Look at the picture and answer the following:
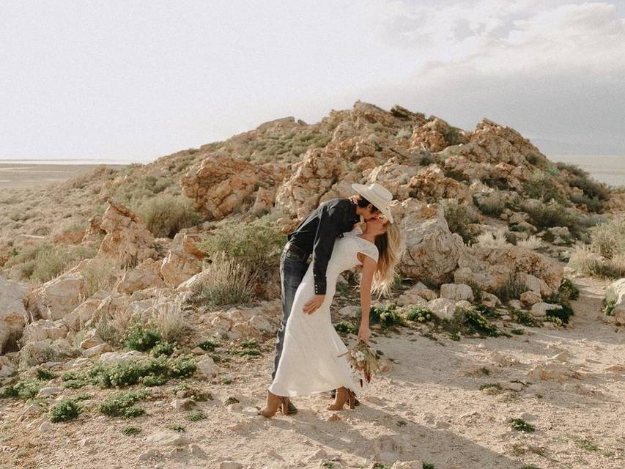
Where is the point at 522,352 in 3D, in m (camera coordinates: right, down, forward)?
(2.55, 1.43, 6.57)

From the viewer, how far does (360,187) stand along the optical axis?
420 cm

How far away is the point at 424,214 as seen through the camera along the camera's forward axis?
9.77 meters

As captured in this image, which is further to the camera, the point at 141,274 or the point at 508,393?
the point at 141,274

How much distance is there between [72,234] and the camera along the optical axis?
48.3 feet

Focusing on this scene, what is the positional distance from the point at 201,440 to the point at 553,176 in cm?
1923

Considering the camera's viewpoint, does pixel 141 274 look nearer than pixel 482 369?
No

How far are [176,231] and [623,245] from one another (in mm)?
10724

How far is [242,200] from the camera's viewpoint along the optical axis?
16077mm

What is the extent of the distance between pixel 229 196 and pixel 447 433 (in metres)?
12.7

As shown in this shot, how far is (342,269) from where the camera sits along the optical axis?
4218 mm

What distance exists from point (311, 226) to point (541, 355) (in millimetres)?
3804

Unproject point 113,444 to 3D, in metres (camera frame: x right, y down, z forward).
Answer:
(-1.48, 1.56, 3.95)

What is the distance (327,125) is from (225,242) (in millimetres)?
20611

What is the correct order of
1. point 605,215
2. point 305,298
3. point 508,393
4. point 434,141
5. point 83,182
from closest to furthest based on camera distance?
point 305,298 < point 508,393 < point 605,215 < point 434,141 < point 83,182

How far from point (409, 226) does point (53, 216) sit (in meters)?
17.1

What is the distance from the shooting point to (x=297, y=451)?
3.91 m

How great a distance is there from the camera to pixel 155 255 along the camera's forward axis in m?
10.5

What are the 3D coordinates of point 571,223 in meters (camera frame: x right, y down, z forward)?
(7.01, -0.31, 14.69)

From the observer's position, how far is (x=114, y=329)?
630 cm

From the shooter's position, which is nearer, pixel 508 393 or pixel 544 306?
pixel 508 393

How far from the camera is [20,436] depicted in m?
4.12

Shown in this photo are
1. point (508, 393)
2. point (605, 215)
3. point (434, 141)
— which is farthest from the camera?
point (434, 141)
